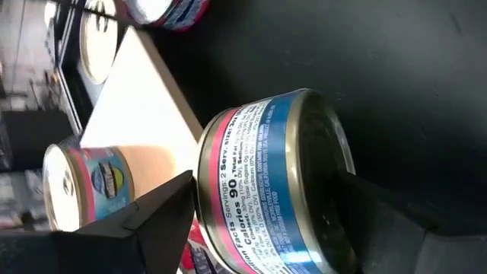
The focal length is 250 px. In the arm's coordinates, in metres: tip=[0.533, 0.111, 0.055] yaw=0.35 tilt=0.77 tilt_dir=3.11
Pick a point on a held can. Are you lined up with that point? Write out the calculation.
Held can: at (274, 183)
Going straight down, the gripper lands at: (267, 181)
Error right in the picture ≈ 0.019 m
Error up in the picture ≈ 0.008 m
Picture right, in the arm's axes = (cos(yaw), sin(yaw)) = (cos(0.35), sin(0.35)) = (0.939, 0.343)
Picture up, in the arm's axes = (-sin(yaw), cos(yaw)) = (-0.343, 0.939)
Move = error right × picture right + error up × picture up = 0.019 × (0.939, 0.343) + 0.008 × (-0.343, 0.939) = (0.015, 0.014) m
Target = tip + move = (0.533, 0.111) + (0.015, 0.014) = (0.548, 0.125) m
Length of the move = √(0.015² + 0.014²) = 0.021 m
Lined up (within 0.02 m)? 0.021 ≥ 0.02, so no
